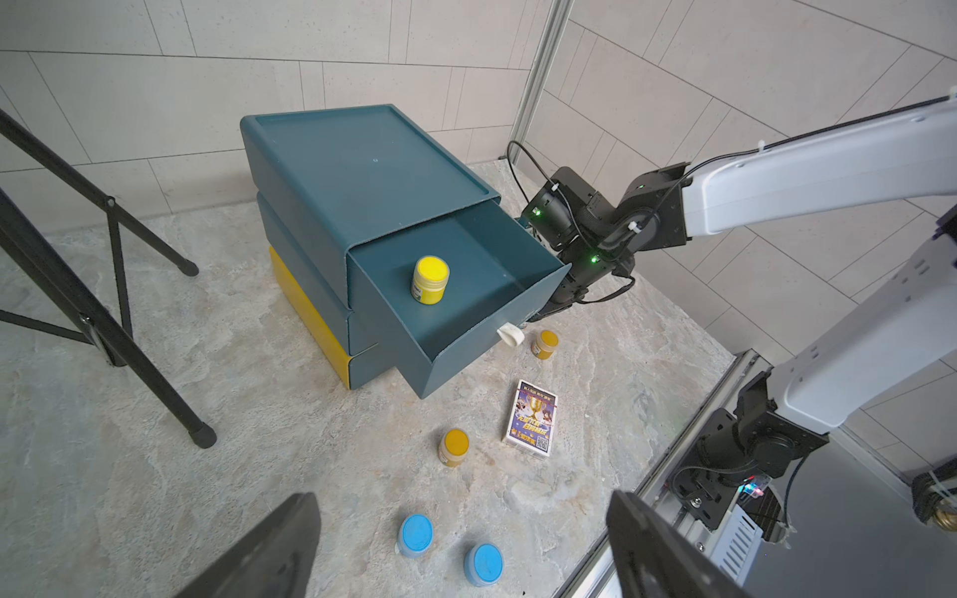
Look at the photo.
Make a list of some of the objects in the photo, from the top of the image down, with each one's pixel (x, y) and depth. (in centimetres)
blue drawer cabinet: [350, 199], 28.1 cm
small yellow jar: [430, 276], 30.2 cm
small yellow jar: [544, 345], 50.5 cm
small yellow jar: [453, 447], 37.7 cm
small blue jar: [415, 533], 31.9 cm
small blue jar: [484, 563], 32.6 cm

